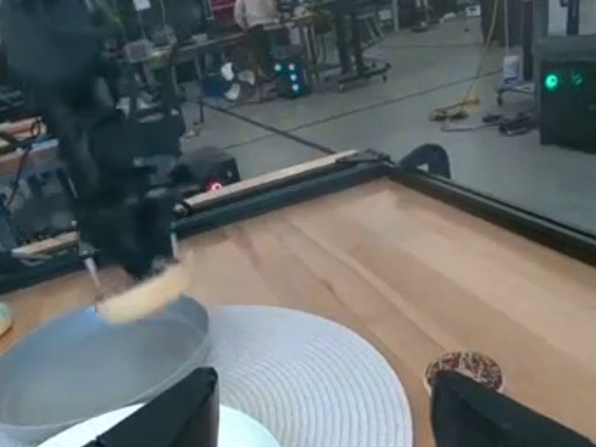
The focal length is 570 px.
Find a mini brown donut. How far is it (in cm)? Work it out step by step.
Pixel: (477, 361)
Edges: (426, 370), (502, 372)
Size in pixels = sqrt((502 - 426)^2 + (372 - 370)^2) = 76 px
True size ≈ 4.6 cm
Distance from the camera = focal length * true size / size in pixels = 570 * 4.6 / 76 = 34.5 cm
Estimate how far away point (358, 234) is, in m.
0.64
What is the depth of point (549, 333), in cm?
40.0
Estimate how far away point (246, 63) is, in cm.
447.2
